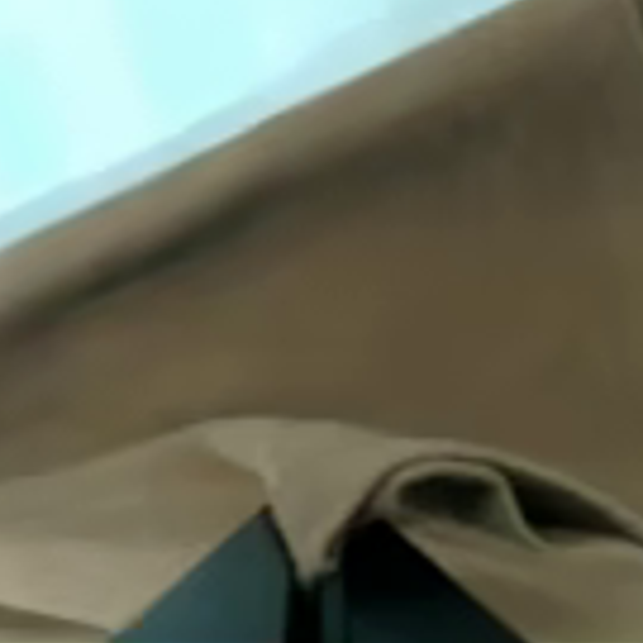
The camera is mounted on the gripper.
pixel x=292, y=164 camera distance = 23.6 centimetres
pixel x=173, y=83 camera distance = 27.3 centimetres
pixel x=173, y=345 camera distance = 27.2 centimetres
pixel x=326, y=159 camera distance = 23.1 centimetres
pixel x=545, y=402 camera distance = 21.8 centimetres
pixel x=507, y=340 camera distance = 22.1 centimetres
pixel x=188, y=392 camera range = 27.2 centimetres
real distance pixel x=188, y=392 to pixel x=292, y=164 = 6.9 centimetres
